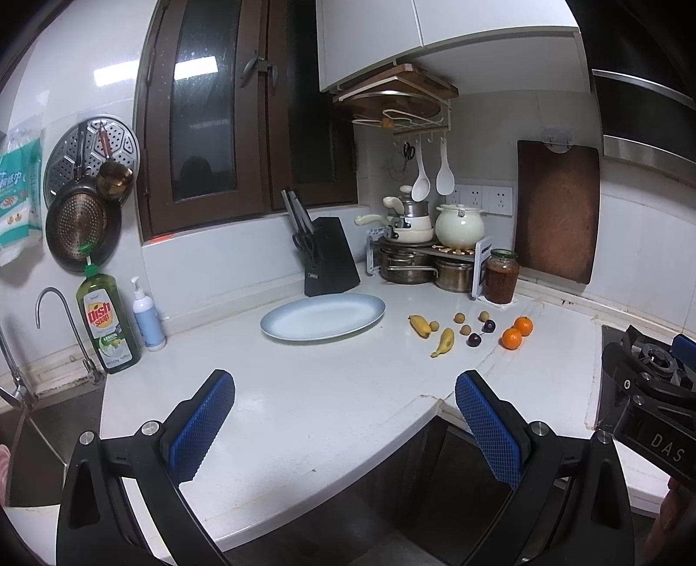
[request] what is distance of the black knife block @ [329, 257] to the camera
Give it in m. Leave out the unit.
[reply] 0.761
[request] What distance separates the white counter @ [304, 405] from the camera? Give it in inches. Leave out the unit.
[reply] 15.4
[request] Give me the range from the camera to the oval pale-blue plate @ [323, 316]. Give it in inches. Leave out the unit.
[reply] 26.7
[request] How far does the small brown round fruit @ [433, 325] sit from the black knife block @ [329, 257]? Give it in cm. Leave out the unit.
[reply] 35.4
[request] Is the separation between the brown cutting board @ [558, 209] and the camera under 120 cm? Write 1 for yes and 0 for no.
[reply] 1
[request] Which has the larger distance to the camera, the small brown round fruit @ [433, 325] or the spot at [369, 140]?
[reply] spot at [369, 140]
